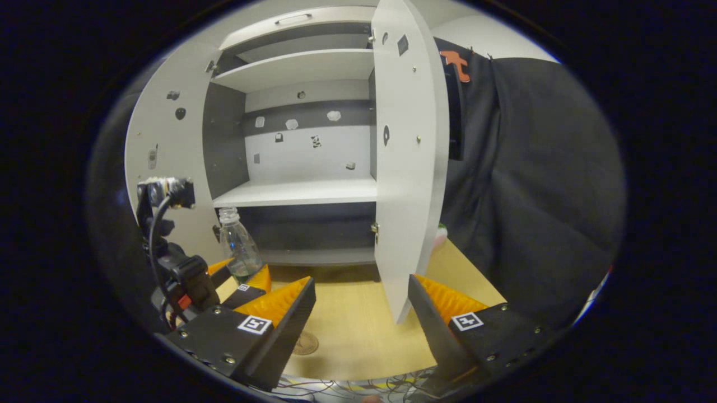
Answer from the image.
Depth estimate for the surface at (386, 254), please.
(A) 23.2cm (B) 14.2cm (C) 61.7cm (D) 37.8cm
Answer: (D)
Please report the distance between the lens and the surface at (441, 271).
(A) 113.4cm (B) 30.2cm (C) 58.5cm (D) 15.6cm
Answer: (C)
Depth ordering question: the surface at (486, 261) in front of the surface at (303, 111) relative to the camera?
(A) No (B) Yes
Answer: (A)
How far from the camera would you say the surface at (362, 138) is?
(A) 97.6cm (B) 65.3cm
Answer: (B)
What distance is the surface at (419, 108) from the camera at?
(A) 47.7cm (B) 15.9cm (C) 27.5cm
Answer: (B)
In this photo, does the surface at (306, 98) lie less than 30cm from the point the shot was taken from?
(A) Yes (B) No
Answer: (B)
